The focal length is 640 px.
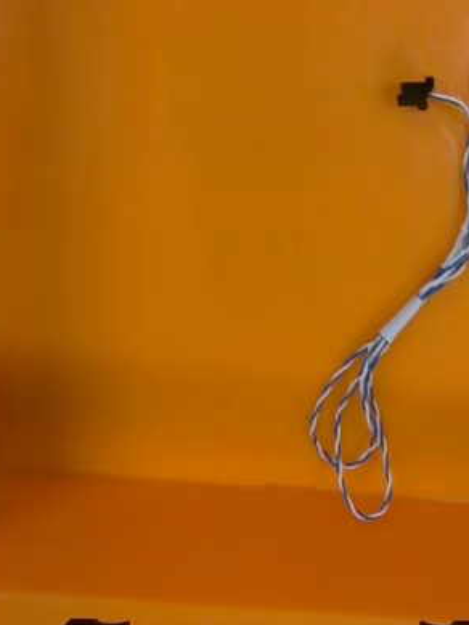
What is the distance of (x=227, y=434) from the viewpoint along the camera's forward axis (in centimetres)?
25.3

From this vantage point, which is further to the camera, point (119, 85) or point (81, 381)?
point (81, 381)

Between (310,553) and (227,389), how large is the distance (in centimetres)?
6.8

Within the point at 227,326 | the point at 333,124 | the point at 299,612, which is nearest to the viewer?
the point at 299,612

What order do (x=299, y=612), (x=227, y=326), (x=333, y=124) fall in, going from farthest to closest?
1. (x=227, y=326)
2. (x=333, y=124)
3. (x=299, y=612)

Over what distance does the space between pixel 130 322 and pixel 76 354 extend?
25 mm

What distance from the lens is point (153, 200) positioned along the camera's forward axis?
0.750ft

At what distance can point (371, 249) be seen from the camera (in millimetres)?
231

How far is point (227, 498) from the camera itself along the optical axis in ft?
0.831

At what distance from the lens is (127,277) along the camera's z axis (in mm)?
236

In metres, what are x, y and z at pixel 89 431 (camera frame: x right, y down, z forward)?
(-0.057, 0.047, 0.254)

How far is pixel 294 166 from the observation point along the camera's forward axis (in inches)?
8.80

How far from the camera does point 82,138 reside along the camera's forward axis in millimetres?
224

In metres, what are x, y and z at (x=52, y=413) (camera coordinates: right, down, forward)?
(-0.071, 0.040, 0.252)

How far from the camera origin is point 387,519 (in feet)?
0.810

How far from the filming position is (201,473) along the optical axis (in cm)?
25.7

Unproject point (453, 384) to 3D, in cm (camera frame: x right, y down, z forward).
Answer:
(8.7, 2.9, 24.4)

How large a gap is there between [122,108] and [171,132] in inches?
0.70

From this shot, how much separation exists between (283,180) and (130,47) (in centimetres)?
6.7

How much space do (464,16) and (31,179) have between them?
158mm

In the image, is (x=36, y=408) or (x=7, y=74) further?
(x=36, y=408)

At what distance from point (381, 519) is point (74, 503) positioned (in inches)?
4.71

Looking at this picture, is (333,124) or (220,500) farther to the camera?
(220,500)
